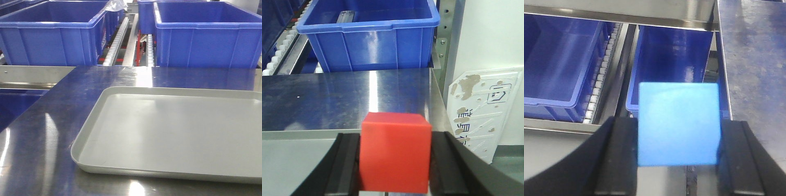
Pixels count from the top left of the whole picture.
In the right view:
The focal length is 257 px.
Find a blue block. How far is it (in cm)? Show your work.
Pixel: (679, 124)
Edge pixels: (638, 124), (720, 124)
Apparent size = 720 - 638 = 82 px
Real size ~ 3.5 cm
Distance from the camera = focal length * real size / apparent size = 257 * 3.5 / 82 = 11.0 cm
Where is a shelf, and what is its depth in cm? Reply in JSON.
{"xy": [614, 3], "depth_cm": 57.5}
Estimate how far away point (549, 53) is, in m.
1.09
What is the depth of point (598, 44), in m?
0.99
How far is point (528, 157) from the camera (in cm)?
106.9
